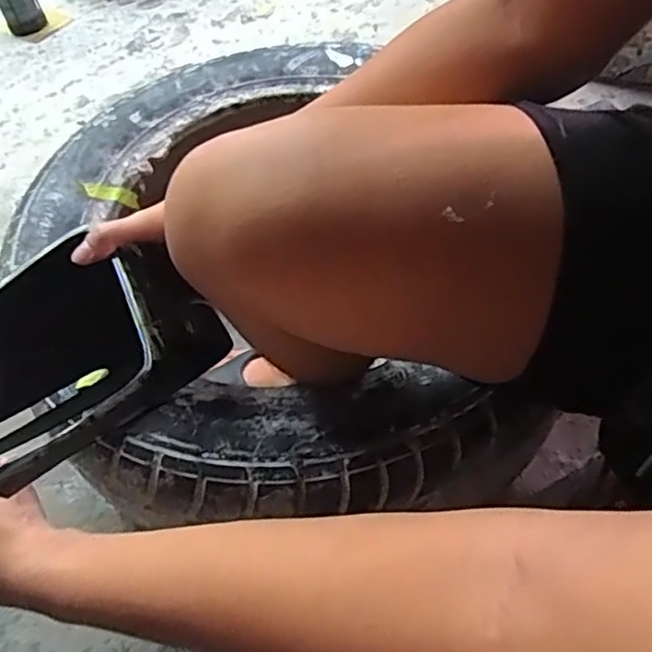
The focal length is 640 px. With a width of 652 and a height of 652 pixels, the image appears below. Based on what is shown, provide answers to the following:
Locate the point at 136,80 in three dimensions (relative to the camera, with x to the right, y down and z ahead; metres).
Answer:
(-0.369, -0.479, 1.199)

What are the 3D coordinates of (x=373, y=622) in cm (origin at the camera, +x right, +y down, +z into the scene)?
(1.7, 10.9, 24.7)

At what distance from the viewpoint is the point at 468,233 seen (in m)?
0.309

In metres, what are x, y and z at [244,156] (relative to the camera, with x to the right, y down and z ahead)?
(-0.039, -0.081, 0.298)

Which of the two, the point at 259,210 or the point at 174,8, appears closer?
the point at 259,210

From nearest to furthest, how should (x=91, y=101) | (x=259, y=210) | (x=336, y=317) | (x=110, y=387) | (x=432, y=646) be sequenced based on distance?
(x=432, y=646) → (x=259, y=210) → (x=336, y=317) → (x=110, y=387) → (x=91, y=101)

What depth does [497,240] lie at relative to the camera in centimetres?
31.5

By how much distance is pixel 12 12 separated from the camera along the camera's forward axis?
1268 mm

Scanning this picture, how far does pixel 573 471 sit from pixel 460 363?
0.382m

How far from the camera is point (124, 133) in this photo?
2.420ft

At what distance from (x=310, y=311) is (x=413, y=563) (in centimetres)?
12.7

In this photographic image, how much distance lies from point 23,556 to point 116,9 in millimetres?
1348

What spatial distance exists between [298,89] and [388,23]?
1.894ft

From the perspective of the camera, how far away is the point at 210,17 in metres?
1.303

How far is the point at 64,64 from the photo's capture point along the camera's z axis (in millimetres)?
1238

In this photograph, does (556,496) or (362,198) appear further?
(556,496)

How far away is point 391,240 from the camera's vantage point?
300 millimetres

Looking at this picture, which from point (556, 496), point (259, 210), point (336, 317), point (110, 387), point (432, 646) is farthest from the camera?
point (556, 496)

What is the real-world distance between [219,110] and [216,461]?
18.57 inches

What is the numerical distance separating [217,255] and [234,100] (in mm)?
539

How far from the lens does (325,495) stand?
1.553ft

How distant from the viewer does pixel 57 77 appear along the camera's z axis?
1.217m
